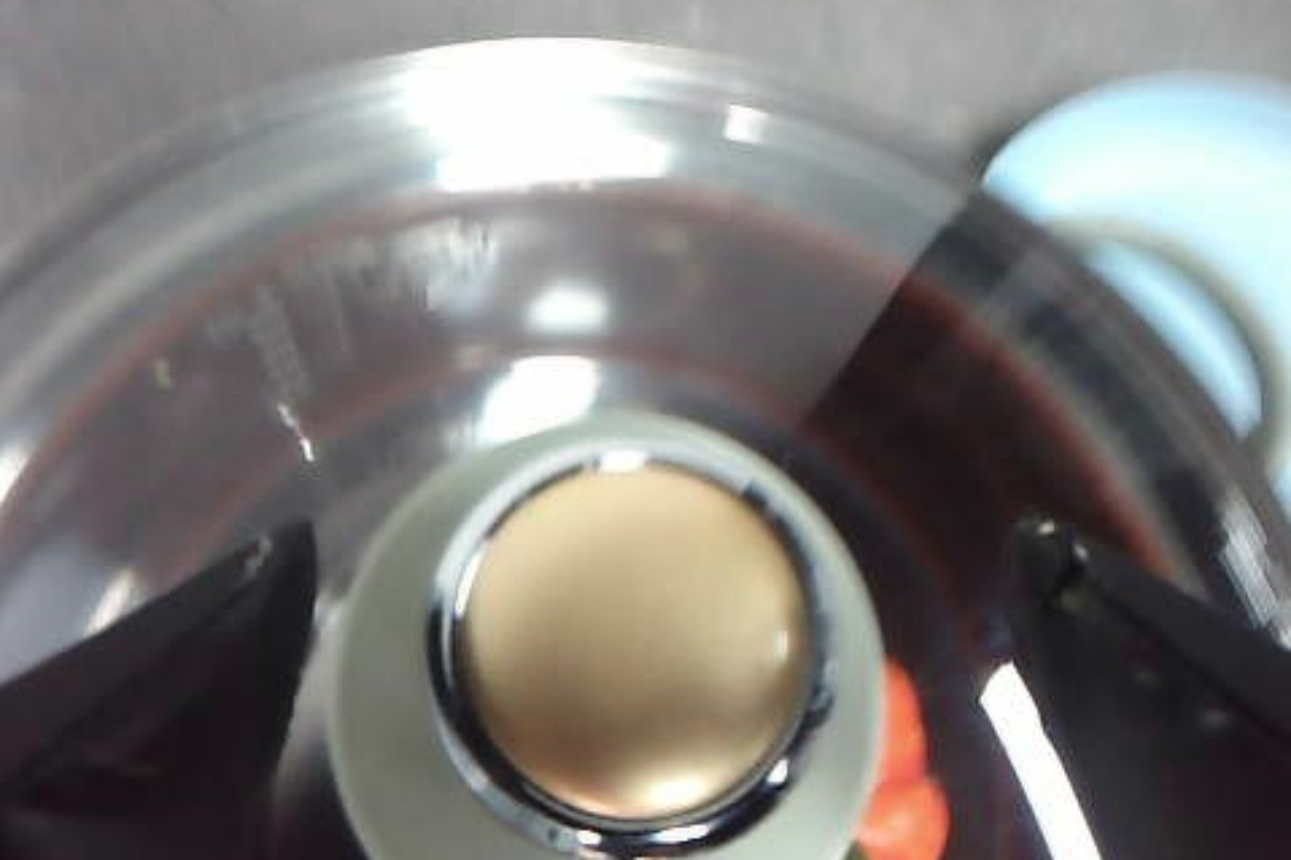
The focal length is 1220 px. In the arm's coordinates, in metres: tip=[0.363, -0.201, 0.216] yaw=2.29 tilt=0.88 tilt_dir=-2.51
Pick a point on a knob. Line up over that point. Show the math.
Knob: at (634, 645)
Spot straight below the gripper: (658, 573)
Error right in the picture ≈ -0.003 m
Error up in the picture ≈ -0.008 m
Picture right, in the arm's axes = (cos(yaw), sin(yaw)) = (cos(2.29), sin(2.29)) = (-0.659, 0.752)
Picture up, in the arm's axes = (-sin(yaw), cos(yaw)) = (-0.752, -0.659)
Move = error right * picture right + error up * picture up = -0.003 * (-0.659, 0.752) + (-0.008) * (-0.752, -0.659) = (0.008, 0.003) m
Goal = tip + move = (0.363, -0.201) + (0.008, 0.003) = (0.371, -0.198) m
Length of the move = sqrt(0.008^2 + 0.003^2) = 0.009 m
Lined up before the move (within 0.02 m)? 0.009 < 0.02, so yes
